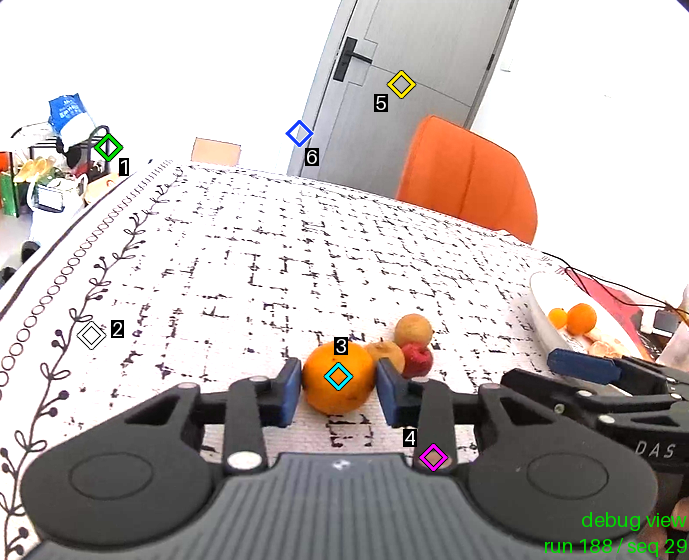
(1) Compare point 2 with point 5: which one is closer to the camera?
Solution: point 2
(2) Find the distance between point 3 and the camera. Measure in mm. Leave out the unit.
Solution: 136
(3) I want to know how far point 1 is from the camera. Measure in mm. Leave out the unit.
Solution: 1276
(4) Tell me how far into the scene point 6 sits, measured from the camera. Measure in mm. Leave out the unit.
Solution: 1491
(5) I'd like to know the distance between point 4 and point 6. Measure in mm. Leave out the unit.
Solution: 1640
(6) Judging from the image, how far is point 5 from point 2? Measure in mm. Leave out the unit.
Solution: 1689
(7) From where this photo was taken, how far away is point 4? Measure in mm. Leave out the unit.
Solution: 60
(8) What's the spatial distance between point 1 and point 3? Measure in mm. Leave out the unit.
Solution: 1841
